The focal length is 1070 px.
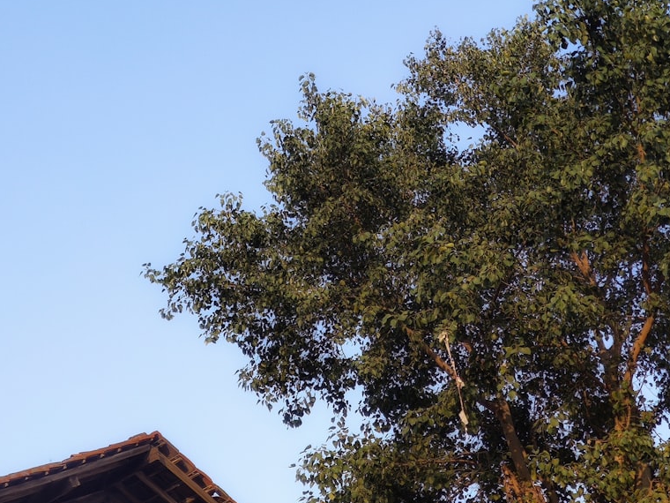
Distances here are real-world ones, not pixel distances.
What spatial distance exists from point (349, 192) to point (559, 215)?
3.64 m

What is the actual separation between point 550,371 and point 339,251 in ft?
14.0

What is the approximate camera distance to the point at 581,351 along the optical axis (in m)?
18.0

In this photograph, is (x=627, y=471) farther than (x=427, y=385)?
No

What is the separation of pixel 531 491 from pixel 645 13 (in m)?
8.00

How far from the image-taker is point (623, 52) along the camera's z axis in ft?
57.7

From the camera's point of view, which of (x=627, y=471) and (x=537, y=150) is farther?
(x=537, y=150)

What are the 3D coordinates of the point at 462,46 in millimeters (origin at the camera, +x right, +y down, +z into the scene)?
(2602, -4187, 21970)

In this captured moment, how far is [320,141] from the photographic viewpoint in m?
19.6

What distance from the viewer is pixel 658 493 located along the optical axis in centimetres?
1556

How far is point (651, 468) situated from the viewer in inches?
660

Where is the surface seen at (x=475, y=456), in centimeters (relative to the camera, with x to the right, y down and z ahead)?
(243, 354, 1857)

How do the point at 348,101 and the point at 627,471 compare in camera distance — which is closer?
the point at 627,471

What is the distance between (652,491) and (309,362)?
6.68 metres

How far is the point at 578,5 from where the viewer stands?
1803 centimetres

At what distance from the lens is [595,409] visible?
60.2 ft

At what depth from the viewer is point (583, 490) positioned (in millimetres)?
16539

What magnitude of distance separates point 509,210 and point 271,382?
5.36 metres

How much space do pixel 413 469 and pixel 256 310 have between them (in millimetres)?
4166

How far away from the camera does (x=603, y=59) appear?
58.7ft

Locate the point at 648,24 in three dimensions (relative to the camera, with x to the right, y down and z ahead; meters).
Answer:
(5.08, -3.68, 17.46)
